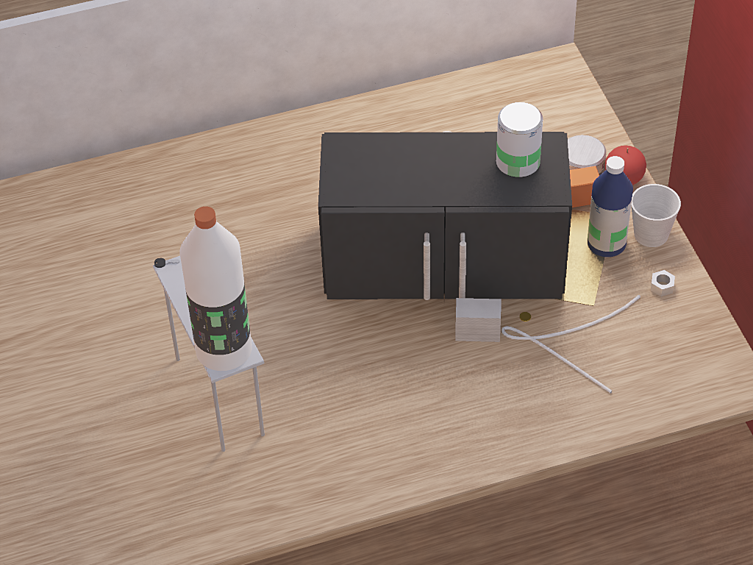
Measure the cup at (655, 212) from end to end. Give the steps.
Actual span ≈ 11.1 cm
Endpoints: (655, 184), (655, 246)
Span in the image = 246 - 184 = 62 px
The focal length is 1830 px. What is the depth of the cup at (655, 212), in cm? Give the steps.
Depth = focal length * actual span / span in the image = 1830 * 11.1 / 62 = 327.6 cm
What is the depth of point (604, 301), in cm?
317.5
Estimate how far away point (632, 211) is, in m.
3.219
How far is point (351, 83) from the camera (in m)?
3.534
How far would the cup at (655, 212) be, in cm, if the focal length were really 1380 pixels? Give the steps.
Depth = focal length * actual span / span in the image = 1380 * 11.1 / 62 = 247.1 cm
